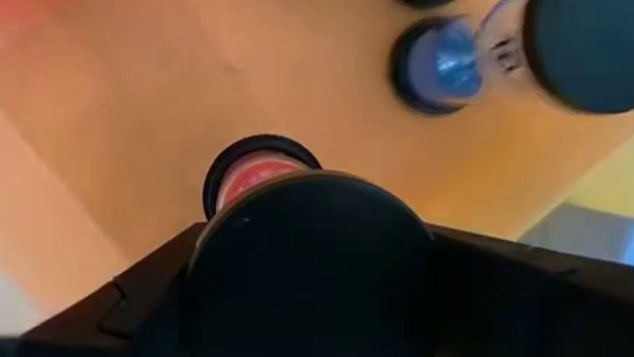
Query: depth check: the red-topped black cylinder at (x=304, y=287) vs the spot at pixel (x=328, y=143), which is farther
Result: The spot at pixel (x=328, y=143).
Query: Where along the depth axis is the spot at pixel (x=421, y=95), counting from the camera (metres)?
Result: 0.210 metres.
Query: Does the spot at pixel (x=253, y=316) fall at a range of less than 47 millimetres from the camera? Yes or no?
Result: No.
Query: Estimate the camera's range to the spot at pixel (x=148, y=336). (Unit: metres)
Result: 0.063 metres.
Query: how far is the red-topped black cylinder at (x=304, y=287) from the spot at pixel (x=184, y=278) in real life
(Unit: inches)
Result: 0.8 inches.
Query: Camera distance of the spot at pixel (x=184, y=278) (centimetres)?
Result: 7.8 centimetres.
